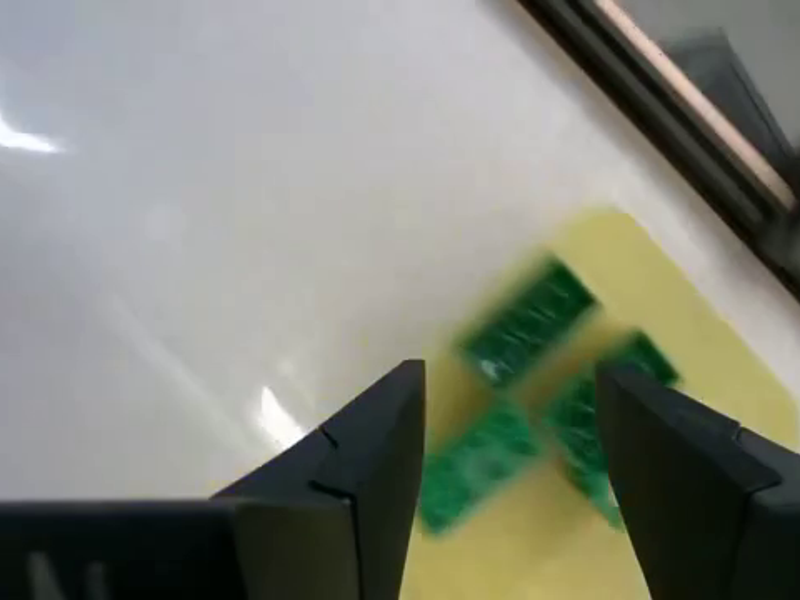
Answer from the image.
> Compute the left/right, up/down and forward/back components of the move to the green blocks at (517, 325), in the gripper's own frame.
0.3 inches to the right, 1.2 inches down, 3.9 inches forward
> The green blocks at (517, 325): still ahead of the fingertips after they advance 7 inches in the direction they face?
no
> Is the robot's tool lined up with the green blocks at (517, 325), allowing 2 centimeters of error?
no
